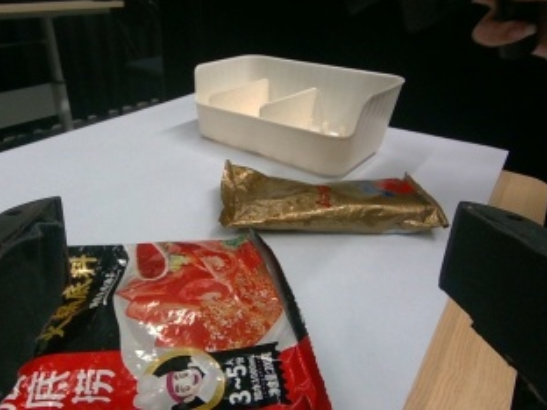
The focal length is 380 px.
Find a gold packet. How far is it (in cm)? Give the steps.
Location: (377, 205)
Edge pixels: (221, 194), (439, 206)
Apparent size = √((439 − 221)² + (206 − 194)²) = 218 px
True size ≈ 18.7 cm
Distance = focal length × true size / apparent size = 380 × 18.7 / 218 = 32.6 cm
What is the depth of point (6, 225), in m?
0.07
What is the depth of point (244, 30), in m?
1.20
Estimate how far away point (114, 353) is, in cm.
18.6
